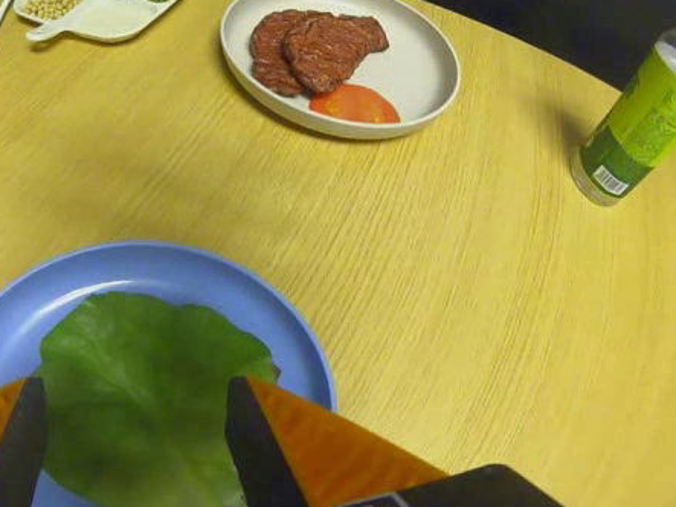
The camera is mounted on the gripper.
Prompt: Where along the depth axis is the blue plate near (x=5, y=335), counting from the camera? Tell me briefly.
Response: It's roughly 22.0 cm from the lens.

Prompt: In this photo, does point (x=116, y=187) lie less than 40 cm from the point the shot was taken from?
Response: Yes.

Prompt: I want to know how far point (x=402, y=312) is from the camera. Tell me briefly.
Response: 31.0 cm.

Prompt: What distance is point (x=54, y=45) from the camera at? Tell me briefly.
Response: Its depth is about 35.6 cm.

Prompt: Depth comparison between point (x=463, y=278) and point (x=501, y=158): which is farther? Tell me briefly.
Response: Point (x=501, y=158) is the more distant one.

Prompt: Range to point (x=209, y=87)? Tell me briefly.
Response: Estimated at 36.5 cm.

